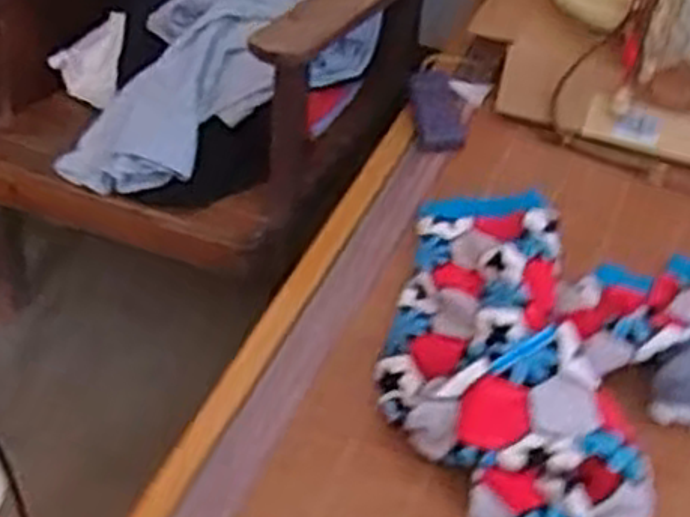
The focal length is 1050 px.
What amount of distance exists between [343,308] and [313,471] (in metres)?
0.208

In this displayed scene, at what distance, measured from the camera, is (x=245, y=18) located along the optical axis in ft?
4.577

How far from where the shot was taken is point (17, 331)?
1.591m

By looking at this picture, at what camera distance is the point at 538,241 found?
1072 millimetres

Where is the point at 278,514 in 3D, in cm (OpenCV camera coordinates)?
(-5.4, 21.8, 92.3)

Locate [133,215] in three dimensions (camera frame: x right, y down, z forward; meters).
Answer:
(-0.260, -0.055, 1.325)

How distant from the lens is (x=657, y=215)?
1176 millimetres

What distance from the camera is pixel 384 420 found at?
3.156 feet

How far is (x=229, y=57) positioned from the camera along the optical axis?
1367mm

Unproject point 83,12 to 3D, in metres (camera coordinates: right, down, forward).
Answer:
(-0.384, -0.366, 1.566)

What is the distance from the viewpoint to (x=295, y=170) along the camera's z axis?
1.302m

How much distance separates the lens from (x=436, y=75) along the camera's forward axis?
4.419 feet

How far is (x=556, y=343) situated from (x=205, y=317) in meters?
0.700

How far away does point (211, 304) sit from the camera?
4.925 ft

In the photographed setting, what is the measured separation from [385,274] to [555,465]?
0.330m
